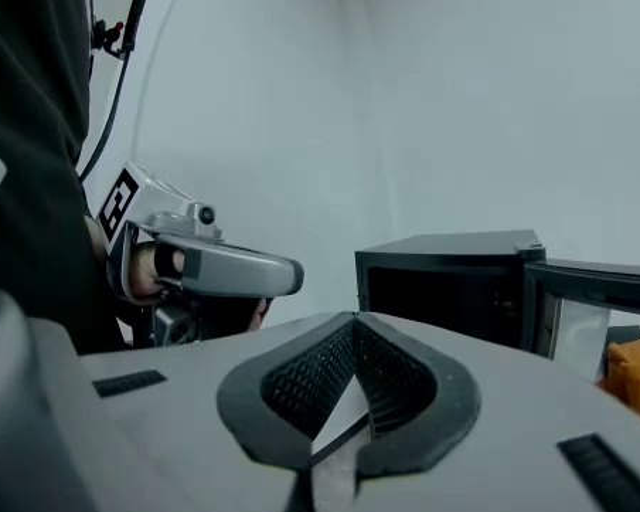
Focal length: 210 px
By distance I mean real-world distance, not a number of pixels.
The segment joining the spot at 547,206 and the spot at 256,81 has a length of 116.2cm.
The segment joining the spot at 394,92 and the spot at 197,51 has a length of 86.4cm.
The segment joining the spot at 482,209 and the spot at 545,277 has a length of 61.1cm.
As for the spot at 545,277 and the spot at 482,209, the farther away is the spot at 482,209.
